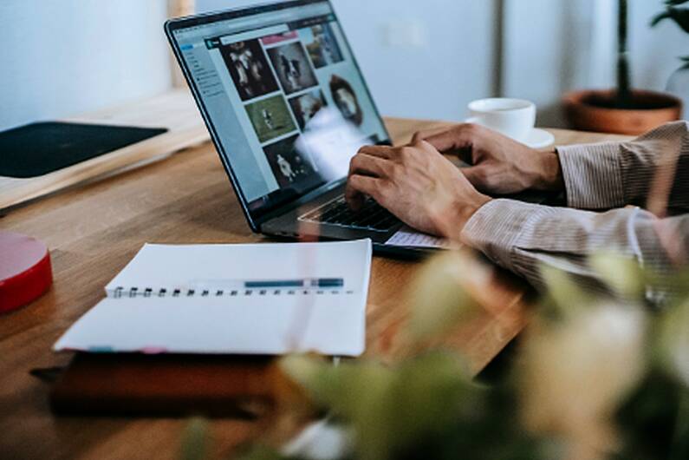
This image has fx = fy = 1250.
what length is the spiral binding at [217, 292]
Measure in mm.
190 millimeters

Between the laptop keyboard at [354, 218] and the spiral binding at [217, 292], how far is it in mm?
224 millimeters

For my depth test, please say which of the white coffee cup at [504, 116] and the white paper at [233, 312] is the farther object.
the white coffee cup

